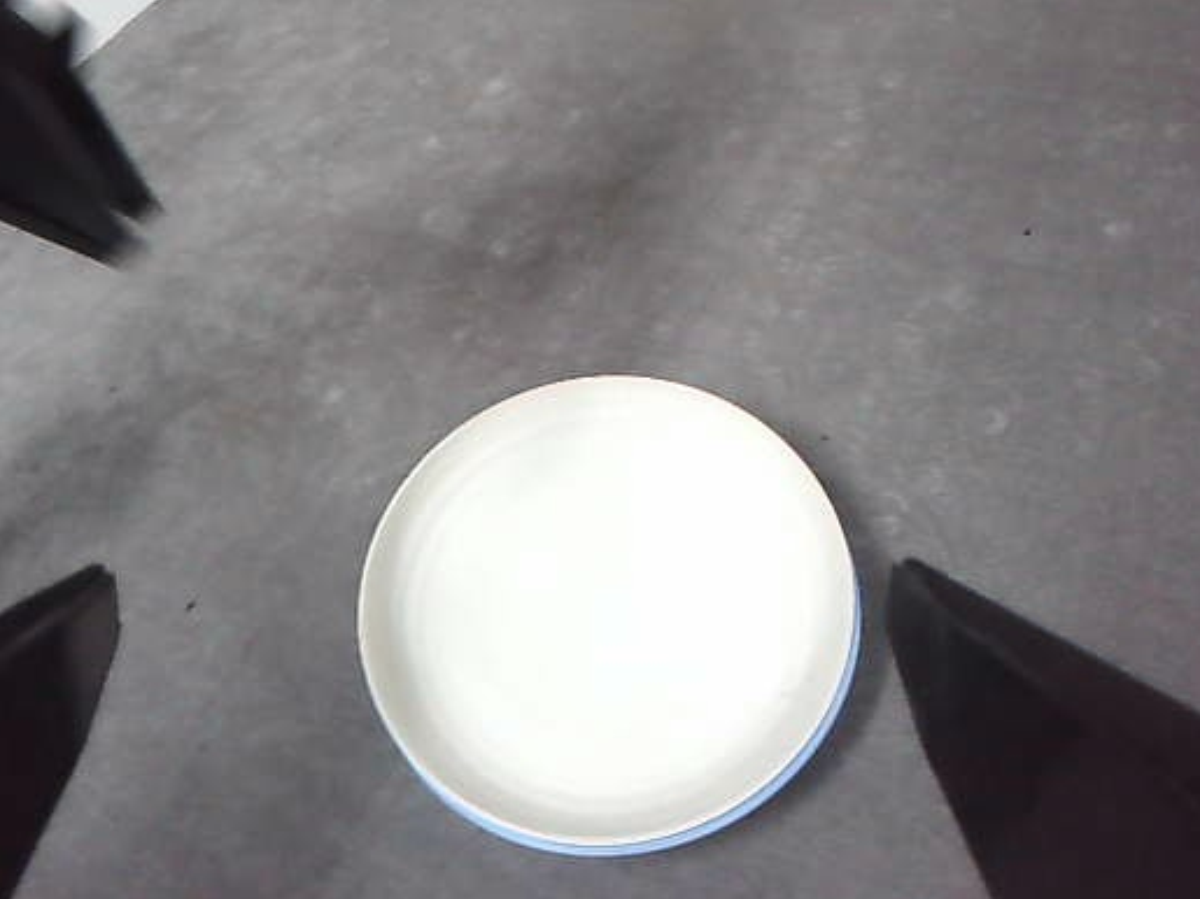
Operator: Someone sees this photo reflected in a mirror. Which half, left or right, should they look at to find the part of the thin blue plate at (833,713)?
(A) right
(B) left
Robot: (B)
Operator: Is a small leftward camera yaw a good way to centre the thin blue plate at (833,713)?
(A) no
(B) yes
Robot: (A)
